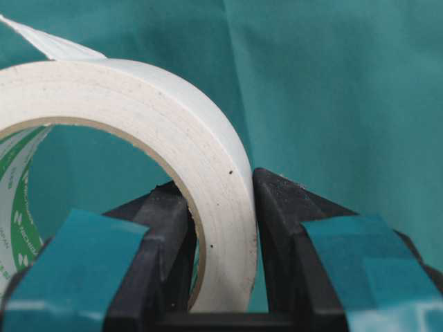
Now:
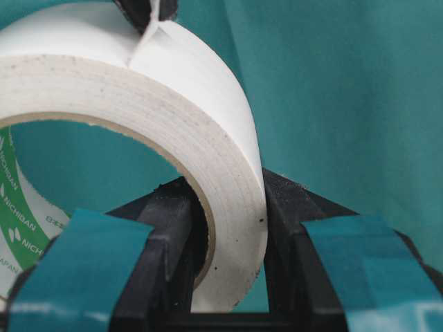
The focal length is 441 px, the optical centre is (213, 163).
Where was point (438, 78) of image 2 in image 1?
[403, 129]
